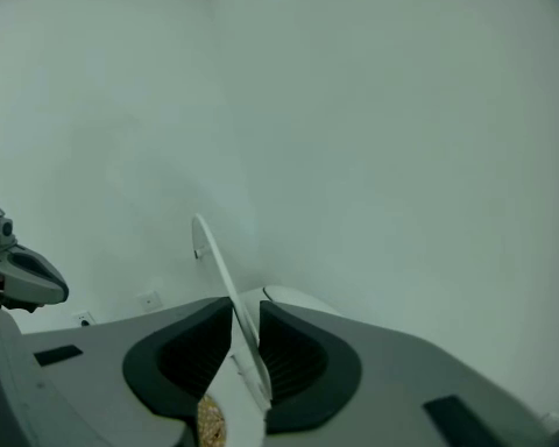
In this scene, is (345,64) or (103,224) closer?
(345,64)

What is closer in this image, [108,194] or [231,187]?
[108,194]

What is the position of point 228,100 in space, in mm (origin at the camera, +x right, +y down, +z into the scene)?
(-204, -529, 633)

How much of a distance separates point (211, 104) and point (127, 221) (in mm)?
580

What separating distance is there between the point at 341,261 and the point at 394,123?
1.052 feet

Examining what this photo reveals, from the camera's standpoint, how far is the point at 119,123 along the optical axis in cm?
41.7

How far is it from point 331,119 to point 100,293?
0.970m

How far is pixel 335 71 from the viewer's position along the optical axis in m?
0.276

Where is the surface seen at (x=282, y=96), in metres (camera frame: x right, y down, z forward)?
(0.017, -0.343, 0.411)

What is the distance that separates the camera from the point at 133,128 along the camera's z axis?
45.3 centimetres

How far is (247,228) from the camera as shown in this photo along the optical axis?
2.653ft

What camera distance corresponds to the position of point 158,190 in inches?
21.95

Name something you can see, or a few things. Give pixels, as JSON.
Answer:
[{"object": "thin lid", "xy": [212, 262]}]

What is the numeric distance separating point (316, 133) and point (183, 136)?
20.04 inches

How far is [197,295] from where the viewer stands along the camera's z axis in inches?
28.20

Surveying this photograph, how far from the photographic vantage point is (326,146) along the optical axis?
0.369 metres

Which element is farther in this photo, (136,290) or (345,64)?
(136,290)

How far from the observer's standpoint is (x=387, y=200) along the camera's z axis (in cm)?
30.0
